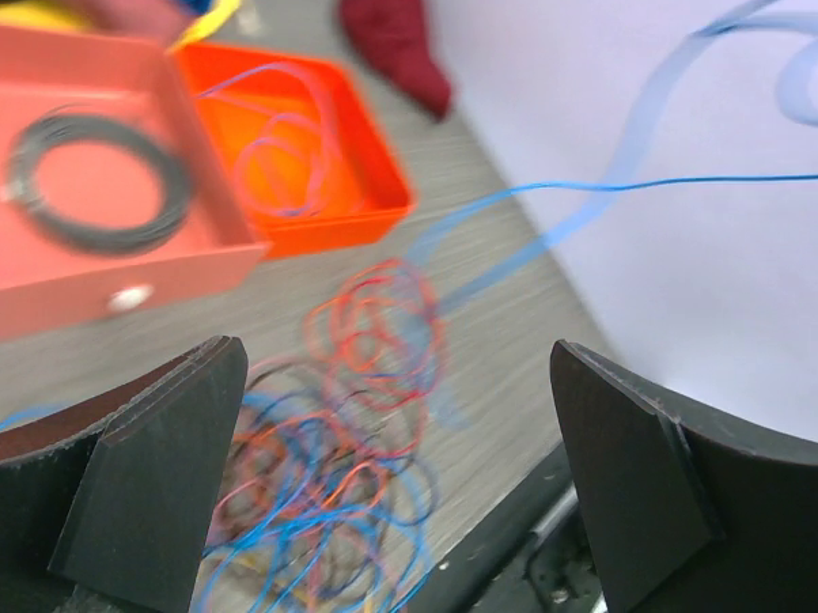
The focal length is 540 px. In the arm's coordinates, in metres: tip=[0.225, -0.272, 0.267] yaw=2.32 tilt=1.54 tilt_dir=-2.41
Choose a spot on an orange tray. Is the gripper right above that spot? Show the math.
Orange tray: pixel (367, 195)
Spot straight below the gripper: (159, 533)
Offset right in the picture ≈ 0.116 m
Offset up in the picture ≈ 0.346 m
Picture right, in the arm's axes = (cos(yaw), sin(yaw)) = (cos(2.32), sin(2.32)) = (-0.681, 0.732)
Picture up, in the arm's axes = (-sin(yaw), cos(yaw)) = (-0.732, -0.681)
Move = offset right * picture right + offset up * picture up = 0.116 * (-0.681, 0.732) + 0.346 * (-0.732, -0.681) = (-0.332, -0.151) m
Goal = tip + move = (0.225, -0.272) + (-0.332, -0.151) = (-0.107, -0.423) m
Length of the move = sqrt((-0.332)^2 + (-0.151)^2) = 0.365 m
Lined up (within 0.02 m)? 0.365 >= 0.02, so no
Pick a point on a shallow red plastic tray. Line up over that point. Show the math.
Shallow red plastic tray: pixel (34, 286)
Spot straight below the gripper: (159, 533)
Offset right in the picture ≈ -0.107 m
Offset up in the picture ≈ 0.094 m
Picture right, in the arm's axes = (cos(yaw), sin(yaw)) = (cos(2.32), sin(2.32)) = (-0.681, 0.732)
Picture up, in the arm's axes = (-sin(yaw), cos(yaw)) = (-0.732, -0.681)
Move = offset right * picture right + offset up * picture up = -0.107 * (-0.681, 0.732) + 0.094 * (-0.732, -0.681) = (0.004, -0.142) m
Goal = tip + move = (0.225, -0.272) + (0.004, -0.142) = (0.229, -0.414) m
Length of the move = sqrt(0.004^2 + (-0.142)^2) = 0.142 m
Already lined up (within 0.02 m)? 0.142 >= 0.02, so no
